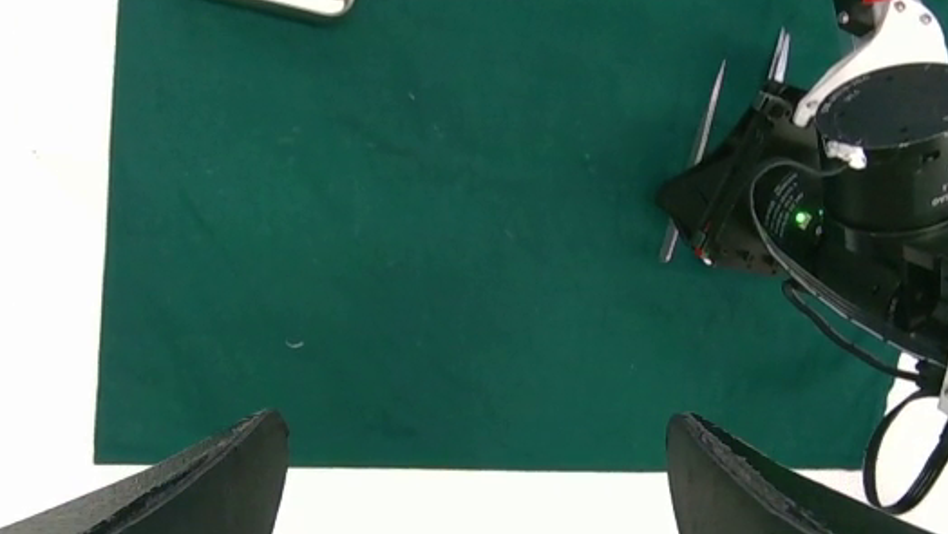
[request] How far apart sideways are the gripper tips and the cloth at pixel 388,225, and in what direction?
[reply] Roughly 2.6 in to the left for the cloth at pixel 388,225.
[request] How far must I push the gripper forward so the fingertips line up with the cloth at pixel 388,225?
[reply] About 9.3 in along the axis.
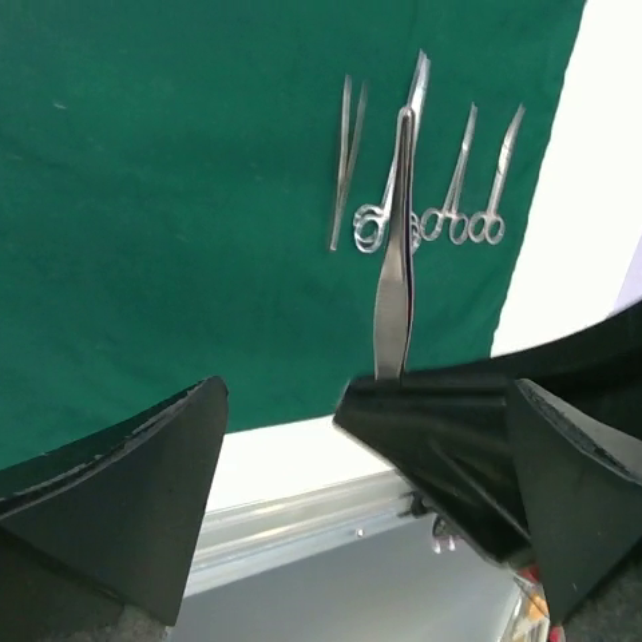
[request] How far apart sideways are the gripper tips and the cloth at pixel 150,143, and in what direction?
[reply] Roughly 5.6 in to the left for the cloth at pixel 150,143.
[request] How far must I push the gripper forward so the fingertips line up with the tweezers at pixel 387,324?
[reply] About 1.4 in along the axis.
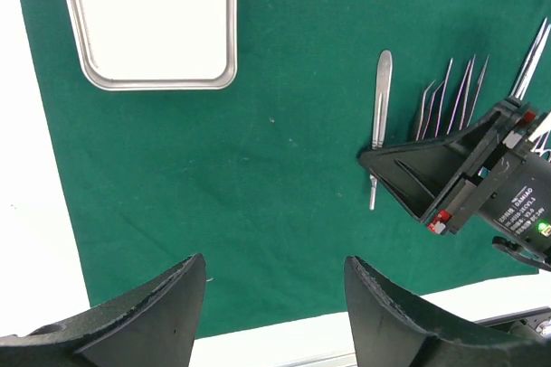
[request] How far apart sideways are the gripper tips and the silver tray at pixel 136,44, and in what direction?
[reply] Roughly 3.6 in to the left for the silver tray at pixel 136,44.
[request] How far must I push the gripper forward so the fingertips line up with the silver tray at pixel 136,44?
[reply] About 5.6 in along the axis.
